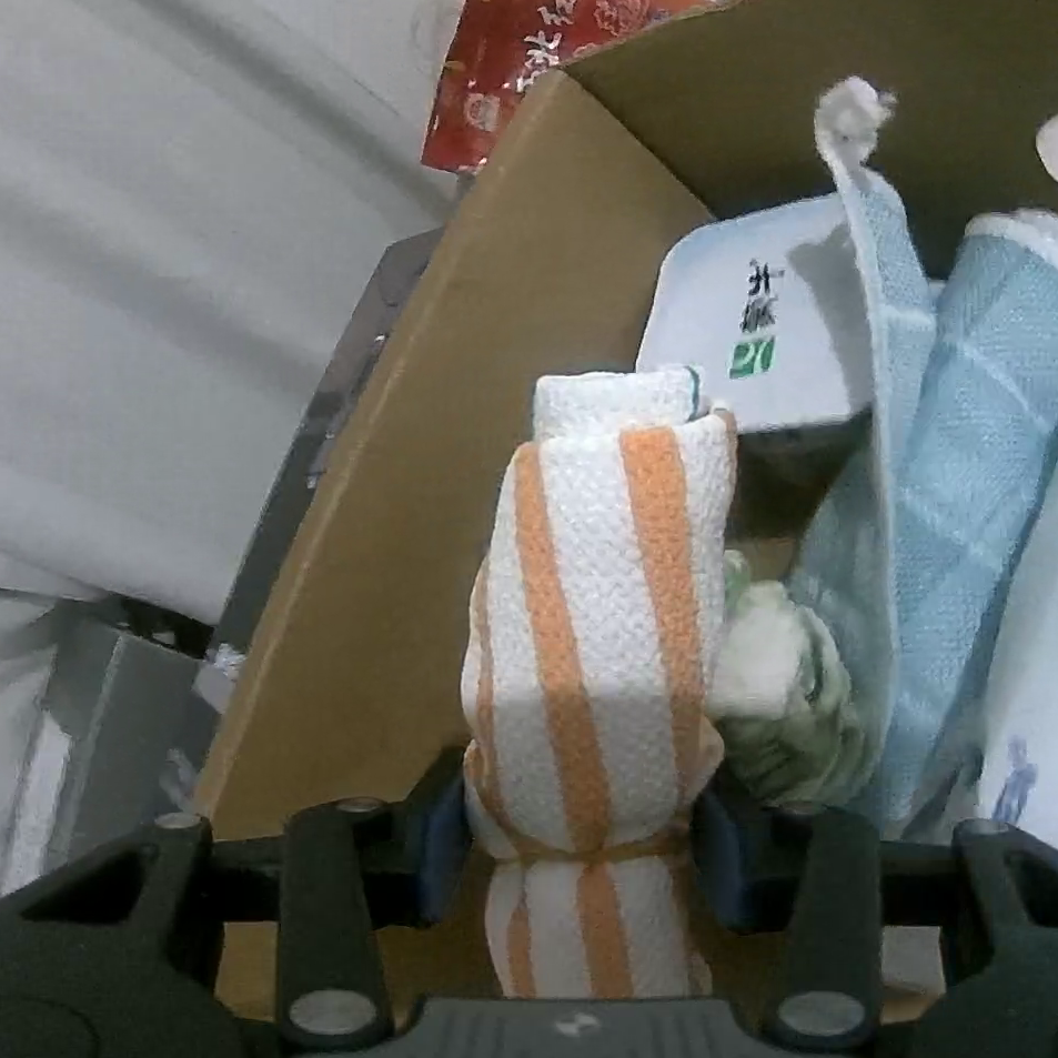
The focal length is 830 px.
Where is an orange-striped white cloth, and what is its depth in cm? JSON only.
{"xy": [598, 596], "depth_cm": 10.8}
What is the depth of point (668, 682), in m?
0.110
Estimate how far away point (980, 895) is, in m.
0.074
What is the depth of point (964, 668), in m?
0.150
